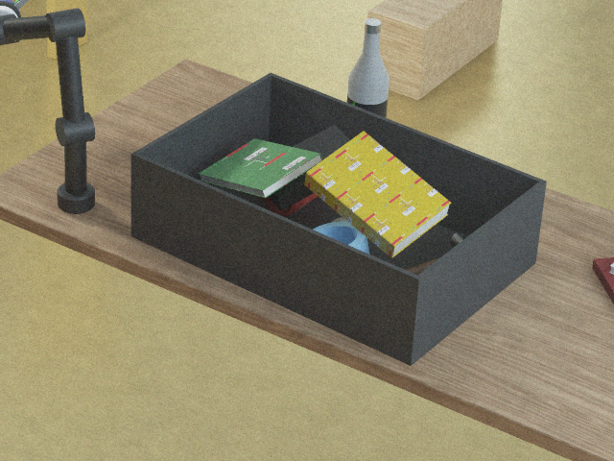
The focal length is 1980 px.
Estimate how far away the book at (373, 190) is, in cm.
344.1
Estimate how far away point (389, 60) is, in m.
5.769
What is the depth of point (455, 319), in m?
3.308
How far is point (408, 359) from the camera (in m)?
3.227
